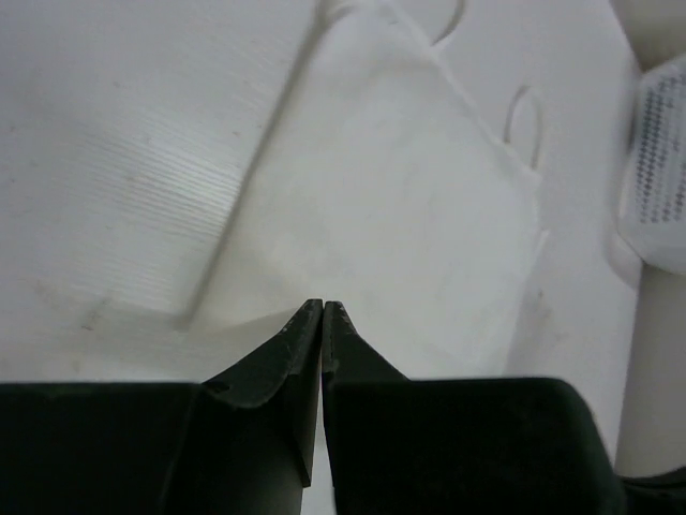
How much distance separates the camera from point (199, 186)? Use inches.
8 in
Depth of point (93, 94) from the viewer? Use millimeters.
182 mm
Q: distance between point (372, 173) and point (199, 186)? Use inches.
5 in
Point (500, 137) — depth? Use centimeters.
40 cm
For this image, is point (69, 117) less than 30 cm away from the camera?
Yes
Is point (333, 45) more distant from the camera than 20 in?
No
